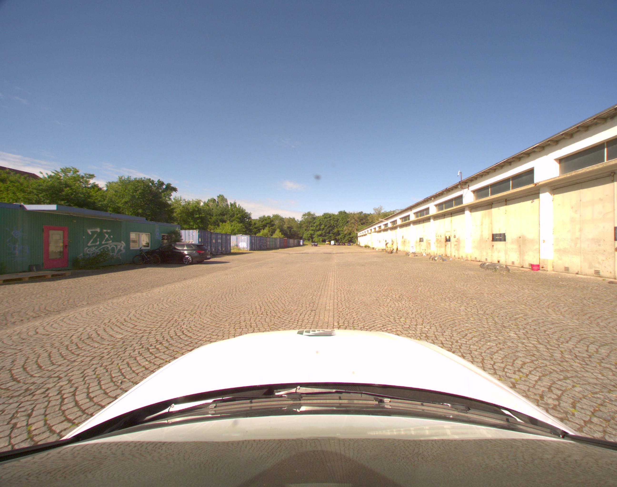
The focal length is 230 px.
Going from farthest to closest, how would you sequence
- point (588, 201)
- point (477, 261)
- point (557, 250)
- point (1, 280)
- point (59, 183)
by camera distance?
point (59, 183), point (477, 261), point (557, 250), point (588, 201), point (1, 280)

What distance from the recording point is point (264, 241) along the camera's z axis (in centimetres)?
4670

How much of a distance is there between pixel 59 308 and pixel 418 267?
1391 centimetres

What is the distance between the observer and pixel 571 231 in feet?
30.3

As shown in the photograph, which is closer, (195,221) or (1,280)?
(1,280)

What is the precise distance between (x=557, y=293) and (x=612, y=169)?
5.52 m

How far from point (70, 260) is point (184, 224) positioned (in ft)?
157

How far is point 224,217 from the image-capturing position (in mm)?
69535

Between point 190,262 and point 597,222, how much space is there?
774 inches

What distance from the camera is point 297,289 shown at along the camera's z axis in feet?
24.2

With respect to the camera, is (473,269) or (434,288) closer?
(434,288)

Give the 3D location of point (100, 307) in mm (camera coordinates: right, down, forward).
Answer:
(-4988, 1512, 5422)

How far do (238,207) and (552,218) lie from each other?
79399 millimetres

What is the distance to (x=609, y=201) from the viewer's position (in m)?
7.94

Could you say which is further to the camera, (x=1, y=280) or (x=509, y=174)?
(x=509, y=174)

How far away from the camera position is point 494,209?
45.1 ft

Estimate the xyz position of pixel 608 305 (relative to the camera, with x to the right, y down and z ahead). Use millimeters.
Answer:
(6340, 1345, 4955)

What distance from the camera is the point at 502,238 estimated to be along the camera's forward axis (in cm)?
1303

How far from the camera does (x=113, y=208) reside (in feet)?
114

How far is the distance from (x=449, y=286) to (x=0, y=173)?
6477 centimetres

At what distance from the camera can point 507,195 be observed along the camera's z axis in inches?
490

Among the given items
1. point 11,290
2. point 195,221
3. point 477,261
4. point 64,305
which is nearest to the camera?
point 64,305

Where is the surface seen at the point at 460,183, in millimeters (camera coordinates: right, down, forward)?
(10717, -4187, 16812)
